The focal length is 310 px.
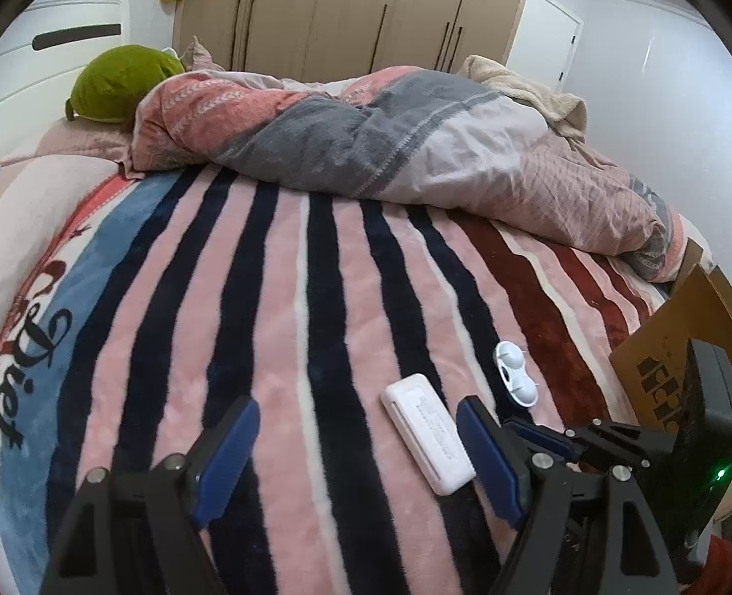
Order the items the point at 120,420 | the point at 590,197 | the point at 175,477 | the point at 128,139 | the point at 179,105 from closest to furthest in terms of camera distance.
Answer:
the point at 175,477 < the point at 120,420 < the point at 179,105 < the point at 128,139 < the point at 590,197

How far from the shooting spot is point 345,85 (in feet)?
2.074

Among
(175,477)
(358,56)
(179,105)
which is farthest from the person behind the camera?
(358,56)

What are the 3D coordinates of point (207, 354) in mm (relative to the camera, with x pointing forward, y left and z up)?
(193, 113, -39)

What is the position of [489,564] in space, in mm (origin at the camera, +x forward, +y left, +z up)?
(125, -81, -168)

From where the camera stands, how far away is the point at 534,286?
31.9cm

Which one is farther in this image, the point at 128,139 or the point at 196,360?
the point at 128,139

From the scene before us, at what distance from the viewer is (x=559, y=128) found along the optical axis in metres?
0.701

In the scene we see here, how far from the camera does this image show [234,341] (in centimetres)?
20.6

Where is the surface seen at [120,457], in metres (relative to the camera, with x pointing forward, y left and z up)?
(0.123, 0.153, -0.097)

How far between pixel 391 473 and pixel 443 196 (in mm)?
339

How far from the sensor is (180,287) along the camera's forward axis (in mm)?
228

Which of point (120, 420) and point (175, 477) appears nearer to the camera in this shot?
point (175, 477)

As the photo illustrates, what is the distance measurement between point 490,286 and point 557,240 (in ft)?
0.792

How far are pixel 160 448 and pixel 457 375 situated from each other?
0.218 m

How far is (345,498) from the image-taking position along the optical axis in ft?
0.481

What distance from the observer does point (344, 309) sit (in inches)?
9.77

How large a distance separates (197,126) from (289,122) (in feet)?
0.423

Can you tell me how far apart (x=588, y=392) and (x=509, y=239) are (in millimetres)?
246

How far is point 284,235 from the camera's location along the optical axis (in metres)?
0.306

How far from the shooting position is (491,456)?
0.080 metres

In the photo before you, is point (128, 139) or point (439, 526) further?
point (128, 139)

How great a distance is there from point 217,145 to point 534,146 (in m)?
0.584
